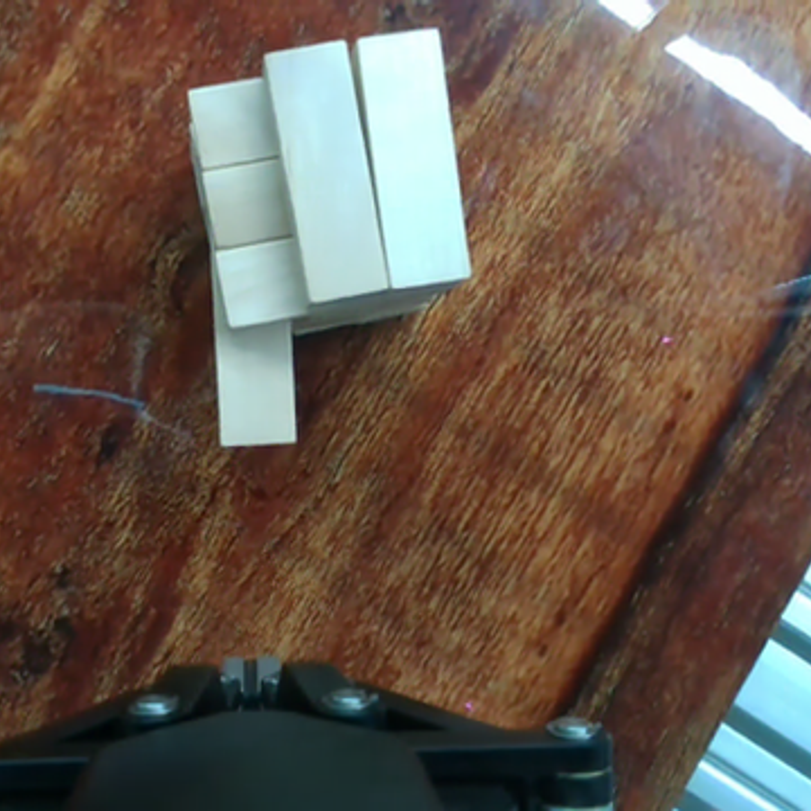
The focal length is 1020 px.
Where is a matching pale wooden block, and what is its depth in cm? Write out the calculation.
Location: (233, 125)
Edges: (225, 83), (239, 163)
Span in the image = sqrt((239 - 225)^2 + (163 - 83)^2) = 81 px
True span ≈ 2.5 cm
Depth = focal length * true span / span in the image = 1020 * 2.5 / 81 = 31.5 cm
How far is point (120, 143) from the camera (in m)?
0.402
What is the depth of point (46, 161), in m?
0.400
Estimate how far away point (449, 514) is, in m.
0.408
